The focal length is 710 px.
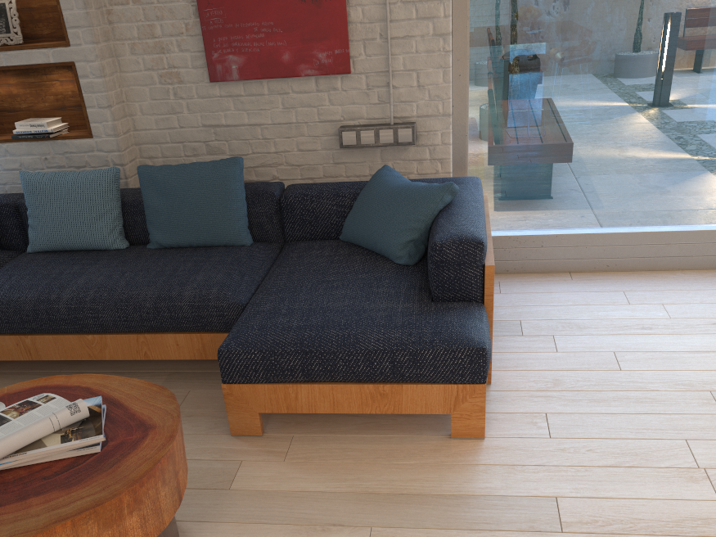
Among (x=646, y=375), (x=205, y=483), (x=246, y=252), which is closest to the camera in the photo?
(x=205, y=483)

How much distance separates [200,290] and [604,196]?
7.45 ft

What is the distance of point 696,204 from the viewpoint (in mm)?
3989

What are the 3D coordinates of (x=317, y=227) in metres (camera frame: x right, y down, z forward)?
(-0.20, -0.20, 3.71)

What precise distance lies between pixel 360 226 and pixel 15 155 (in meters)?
2.05

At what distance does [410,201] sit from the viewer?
3276 millimetres

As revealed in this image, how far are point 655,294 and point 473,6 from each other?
5.62 ft

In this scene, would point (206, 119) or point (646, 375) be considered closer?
point (646, 375)

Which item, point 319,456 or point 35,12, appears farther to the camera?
point 35,12

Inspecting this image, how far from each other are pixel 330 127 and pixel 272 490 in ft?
7.19

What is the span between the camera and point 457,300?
290 cm

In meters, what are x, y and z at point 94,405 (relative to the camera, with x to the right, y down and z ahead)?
(-0.79, 0.40, 2.09)

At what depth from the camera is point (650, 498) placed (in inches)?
88.1

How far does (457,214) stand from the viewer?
122 inches

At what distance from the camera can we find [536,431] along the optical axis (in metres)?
2.65

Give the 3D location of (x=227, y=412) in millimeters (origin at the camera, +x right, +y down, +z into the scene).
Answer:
(-508, 557, 2730)

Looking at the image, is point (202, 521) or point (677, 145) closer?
point (202, 521)

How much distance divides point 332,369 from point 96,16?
2376mm

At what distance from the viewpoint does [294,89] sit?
3965mm

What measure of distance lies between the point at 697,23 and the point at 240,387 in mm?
2822

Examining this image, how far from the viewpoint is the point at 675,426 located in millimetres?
2615

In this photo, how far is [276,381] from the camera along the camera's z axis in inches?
104

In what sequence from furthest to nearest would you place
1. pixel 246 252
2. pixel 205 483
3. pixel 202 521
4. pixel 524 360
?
pixel 246 252, pixel 524 360, pixel 205 483, pixel 202 521
